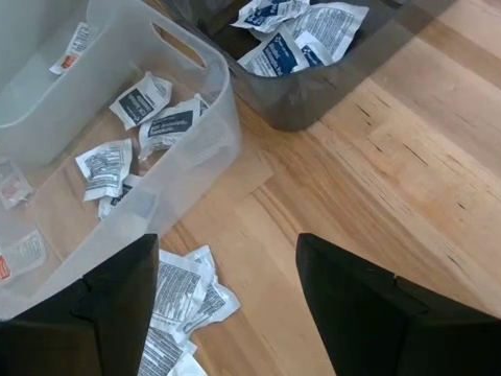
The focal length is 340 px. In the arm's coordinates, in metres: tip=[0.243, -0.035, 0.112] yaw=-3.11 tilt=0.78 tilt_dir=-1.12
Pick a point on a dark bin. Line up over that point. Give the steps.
Dark bin: pixel (292, 99)
Going straight down, the gripper lands at: (289, 278)
Gap right in the image ≈ 0.016 m
Gap up in the image ≈ 0.098 m
Image right, in the arm's axes = (cos(yaw), sin(yaw)) = (cos(-3.11), sin(-3.11)) = (-1.000, -0.032)
Image up, in the arm's axes = (-sin(yaw), cos(yaw)) = (0.032, -1.000)
Move = gap right × image right + gap up × image up = 0.016 × (-1.000, -0.032) + 0.098 × (0.032, -1.000) = (-0.013, -0.099) m
New position = tip + move = (0.243, -0.035) + (-0.013, -0.099) = (0.230, -0.134) m
Length of the move = √((-0.013)² + (-0.099)²) = 0.100 m
Already lined up (within 0.02 m)? 0.100 ≥ 0.02, so no
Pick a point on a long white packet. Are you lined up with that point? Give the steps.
Long white packet: pixel (276, 59)
Going straight down, the gripper lands at: (289, 278)
Gap right in the image ≈ 0.005 m, ignoring height (the point only appears left of the landing spot because of the viewpoint)
Gap up in the image ≈ 0.157 m
Image right, in the arm's axes = (cos(yaw), sin(yaw)) = (cos(-3.11), sin(-3.11)) = (-1.000, -0.032)
Image up, in the arm's axes = (-sin(yaw), cos(yaw)) = (0.032, -1.000)
Move = gap right × image right + gap up × image up = 0.005 × (-1.000, -0.032) + 0.157 × (0.032, -1.000) = (0.000, -0.157) m
New position = tip + move = (0.243, -0.035) + (0.000, -0.157) = (0.243, -0.192) m
Length of the move = √(0.000² + (-0.157)²) = 0.157 m
Lined up (within 0.02 m)? 0.157 ≥ 0.02, so no
